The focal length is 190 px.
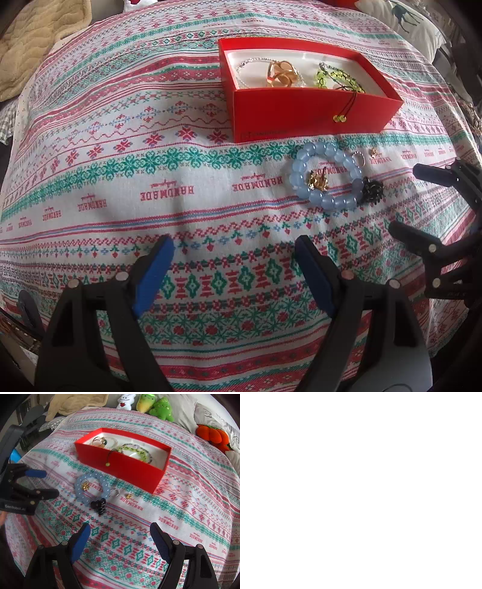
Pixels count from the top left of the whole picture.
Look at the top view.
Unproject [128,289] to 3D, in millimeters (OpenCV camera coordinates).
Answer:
(-46, 43, 63)

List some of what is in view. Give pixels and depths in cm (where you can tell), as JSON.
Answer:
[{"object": "black clip", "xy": [372, 191], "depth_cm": 13.4}, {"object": "beige quilted blanket", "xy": [32, 39]}, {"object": "pale blue bead bracelet", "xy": [326, 178]}, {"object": "red box", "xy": [307, 111], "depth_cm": 12.6}]

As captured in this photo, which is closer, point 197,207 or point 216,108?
point 197,207

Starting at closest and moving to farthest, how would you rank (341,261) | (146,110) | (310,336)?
(310,336)
(341,261)
(146,110)

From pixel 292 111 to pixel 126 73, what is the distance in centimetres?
21.2

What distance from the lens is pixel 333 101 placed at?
0.115m

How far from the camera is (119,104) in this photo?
153 millimetres

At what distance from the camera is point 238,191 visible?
137mm

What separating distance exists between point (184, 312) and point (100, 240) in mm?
85

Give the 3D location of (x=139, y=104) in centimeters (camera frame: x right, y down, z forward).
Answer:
(-9.1, -8.4, 15.0)

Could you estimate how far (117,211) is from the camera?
12.0 centimetres

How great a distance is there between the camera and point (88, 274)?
0.103 metres

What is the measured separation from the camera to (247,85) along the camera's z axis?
0.432ft

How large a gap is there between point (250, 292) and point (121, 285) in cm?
7.5

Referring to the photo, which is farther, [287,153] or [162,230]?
[287,153]

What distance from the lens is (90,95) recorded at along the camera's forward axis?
167mm

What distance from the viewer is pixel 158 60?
178 millimetres

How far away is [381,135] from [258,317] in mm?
225
